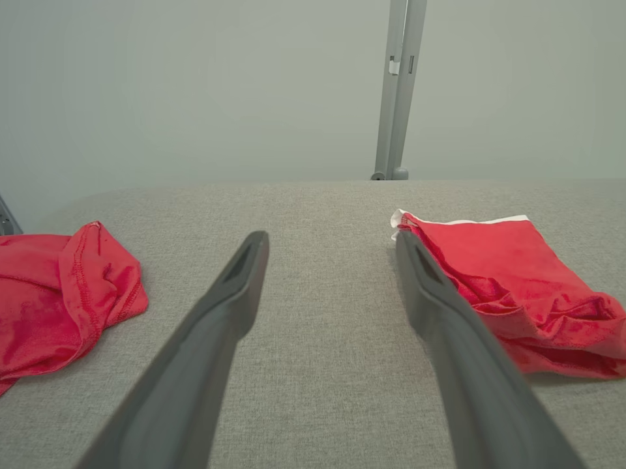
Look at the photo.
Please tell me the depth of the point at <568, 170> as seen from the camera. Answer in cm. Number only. 80.8
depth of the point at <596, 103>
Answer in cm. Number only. 70.2
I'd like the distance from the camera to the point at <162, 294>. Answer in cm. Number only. 29.2
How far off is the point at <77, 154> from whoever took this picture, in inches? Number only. 29.3
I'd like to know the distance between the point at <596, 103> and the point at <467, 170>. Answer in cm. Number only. 32.5
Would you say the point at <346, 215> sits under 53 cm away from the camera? yes
